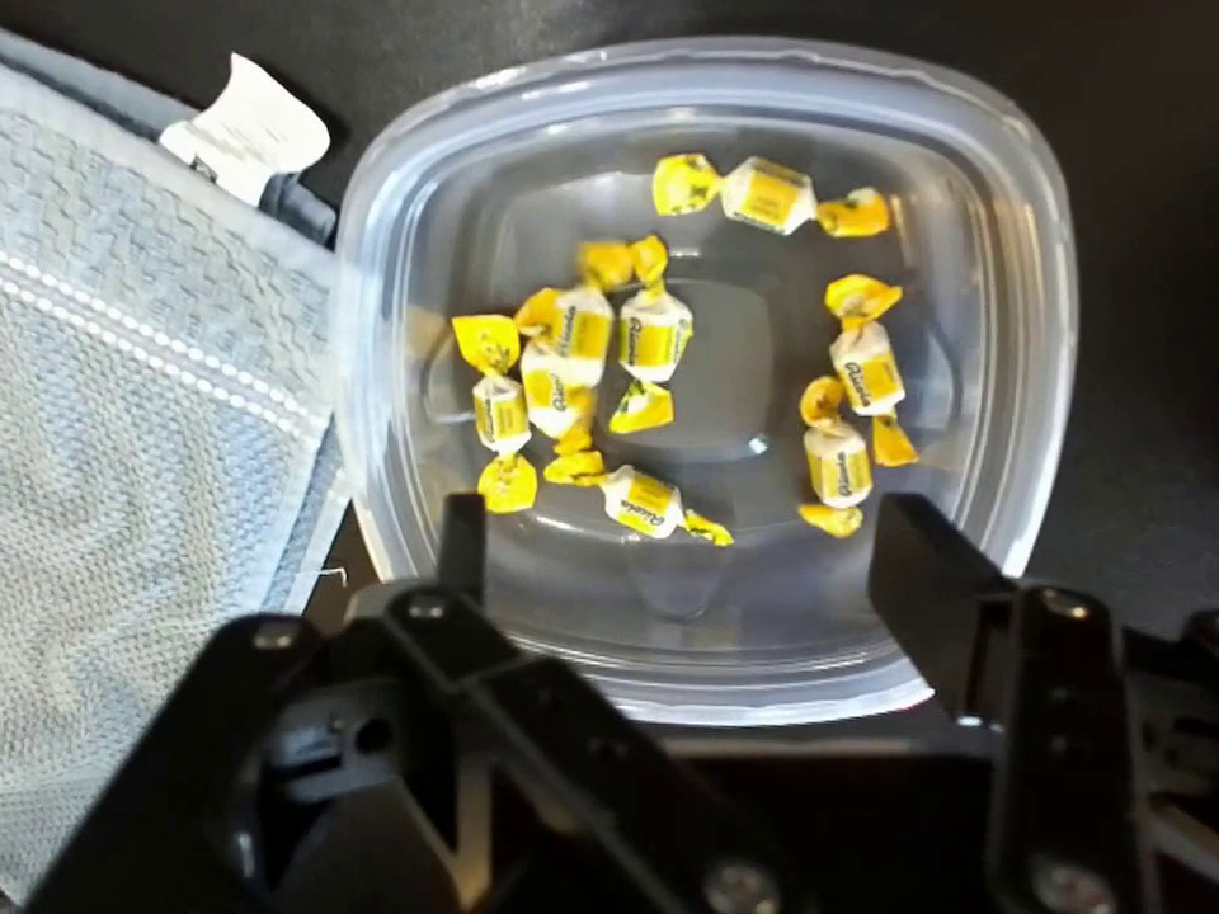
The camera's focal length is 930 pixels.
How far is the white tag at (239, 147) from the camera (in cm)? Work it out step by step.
Physical size: about 3.2 cm
Opposite edges: (213, 179), (287, 90)
Size in pixels = sqrt((287 - 213)^2 + (179 - 90)^2) = 116 px
Depth = focal length * physical size / size in pixels = 930 * 3.2 / 116 = 25.7 cm
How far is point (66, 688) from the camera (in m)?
0.35
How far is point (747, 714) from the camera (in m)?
0.26
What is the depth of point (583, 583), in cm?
29.6
